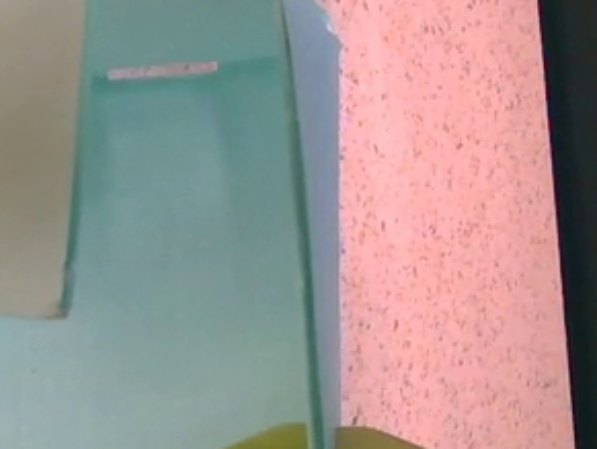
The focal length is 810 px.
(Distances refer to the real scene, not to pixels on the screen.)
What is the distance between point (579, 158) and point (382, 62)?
213mm

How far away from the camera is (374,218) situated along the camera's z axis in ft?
0.986

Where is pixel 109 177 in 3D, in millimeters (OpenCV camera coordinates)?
(-33, -8, 141)

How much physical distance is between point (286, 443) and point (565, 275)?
43.7cm

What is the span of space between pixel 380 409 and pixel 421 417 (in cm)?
3.4

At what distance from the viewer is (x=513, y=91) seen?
404mm

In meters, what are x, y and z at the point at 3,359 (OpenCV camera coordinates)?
(-0.055, 0.025, 0.153)

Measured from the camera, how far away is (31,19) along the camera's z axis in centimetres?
7.4

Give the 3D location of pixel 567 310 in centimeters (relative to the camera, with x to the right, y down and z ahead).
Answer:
(16.6, 5.3, 49.6)

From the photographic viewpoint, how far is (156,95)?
136mm

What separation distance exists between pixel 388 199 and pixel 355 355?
0.060 m

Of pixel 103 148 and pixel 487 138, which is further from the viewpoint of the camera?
pixel 487 138

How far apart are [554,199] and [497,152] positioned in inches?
4.41

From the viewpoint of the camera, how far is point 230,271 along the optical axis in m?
0.141

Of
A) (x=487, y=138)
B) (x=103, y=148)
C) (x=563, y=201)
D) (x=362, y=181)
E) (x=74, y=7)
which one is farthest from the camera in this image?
(x=563, y=201)

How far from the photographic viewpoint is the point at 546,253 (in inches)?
17.47

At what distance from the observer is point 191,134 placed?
13.8 centimetres

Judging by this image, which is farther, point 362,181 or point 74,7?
point 362,181

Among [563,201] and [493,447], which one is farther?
[563,201]

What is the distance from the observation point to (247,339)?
5.56 inches

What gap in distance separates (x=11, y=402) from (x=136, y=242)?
0.132ft

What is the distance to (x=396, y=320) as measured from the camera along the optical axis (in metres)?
0.315

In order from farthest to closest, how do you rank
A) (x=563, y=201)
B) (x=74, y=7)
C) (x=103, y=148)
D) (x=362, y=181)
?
(x=563, y=201), (x=362, y=181), (x=103, y=148), (x=74, y=7)
